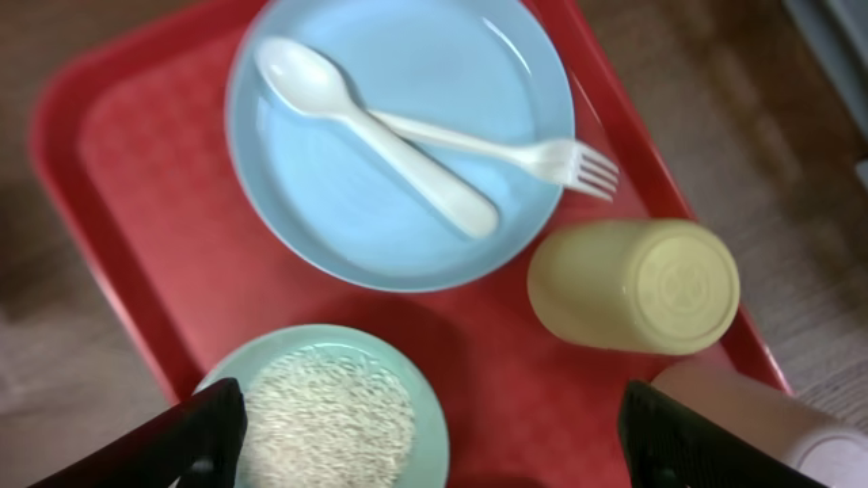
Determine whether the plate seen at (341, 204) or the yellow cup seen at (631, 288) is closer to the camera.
Closer: the yellow cup

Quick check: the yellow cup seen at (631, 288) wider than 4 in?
no

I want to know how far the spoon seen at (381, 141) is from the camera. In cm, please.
Its depth is about 24.2 cm.

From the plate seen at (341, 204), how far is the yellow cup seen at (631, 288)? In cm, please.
Around 15.3 cm, point to point.

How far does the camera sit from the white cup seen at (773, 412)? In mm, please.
I'd estimate 197 mm.

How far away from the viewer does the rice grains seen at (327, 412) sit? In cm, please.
It's roughly 22.9 cm from the lens.

